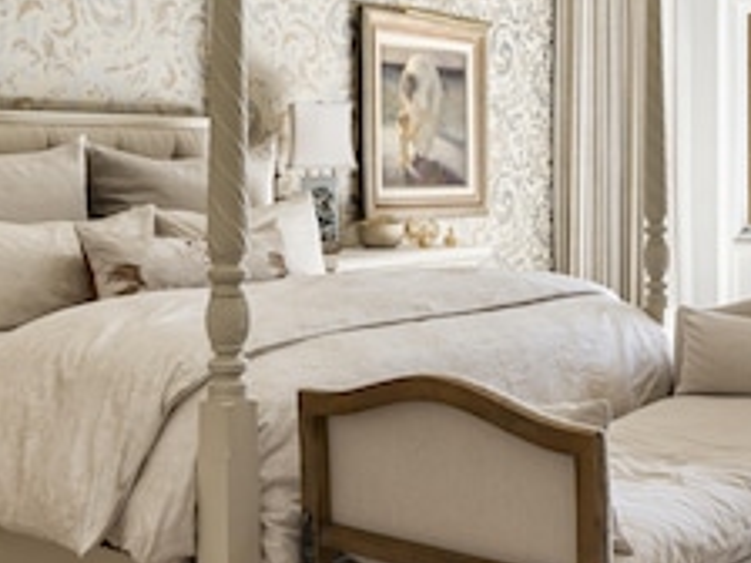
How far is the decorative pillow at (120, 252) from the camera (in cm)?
333.2
